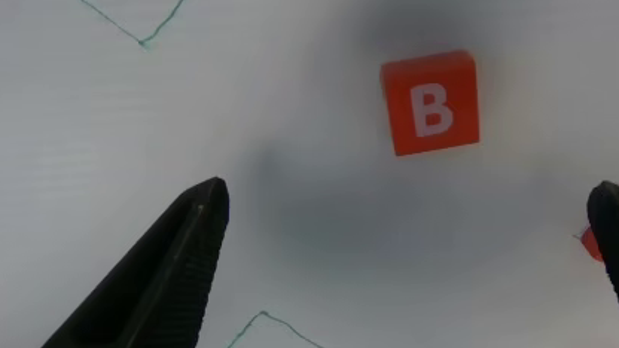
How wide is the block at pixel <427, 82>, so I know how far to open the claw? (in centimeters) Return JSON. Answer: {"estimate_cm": 2.9}
